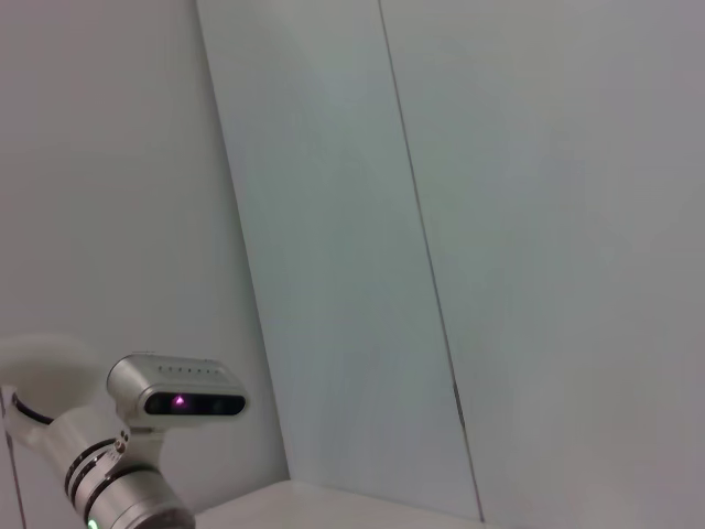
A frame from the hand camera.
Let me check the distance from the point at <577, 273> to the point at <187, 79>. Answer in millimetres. Roughly 691 millimetres in a straight line.
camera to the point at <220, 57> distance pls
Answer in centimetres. Close to 105.2 centimetres.
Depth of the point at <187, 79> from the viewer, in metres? About 1.035 metres.
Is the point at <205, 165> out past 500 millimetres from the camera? yes
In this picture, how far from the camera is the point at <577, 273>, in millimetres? 619 millimetres or so.
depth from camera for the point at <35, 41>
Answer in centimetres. Roughly 88.8 centimetres.
